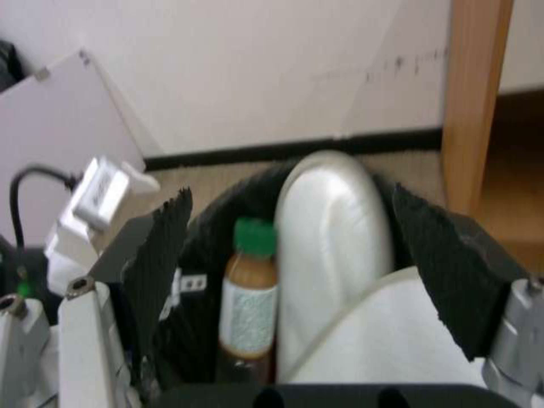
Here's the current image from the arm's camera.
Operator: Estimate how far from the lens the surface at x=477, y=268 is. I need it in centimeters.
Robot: Around 8.4 cm.
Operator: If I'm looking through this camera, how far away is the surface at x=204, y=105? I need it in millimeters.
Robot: That's 940 mm.
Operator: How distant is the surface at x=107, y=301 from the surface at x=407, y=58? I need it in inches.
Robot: Looks like 30.6 in.
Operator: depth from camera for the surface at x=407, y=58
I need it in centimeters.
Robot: The camera is 68.9 cm from the surface at x=407, y=58.
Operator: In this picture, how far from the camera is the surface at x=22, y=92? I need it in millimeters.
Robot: Looks like 798 mm.
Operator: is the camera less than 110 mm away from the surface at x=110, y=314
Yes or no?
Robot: yes
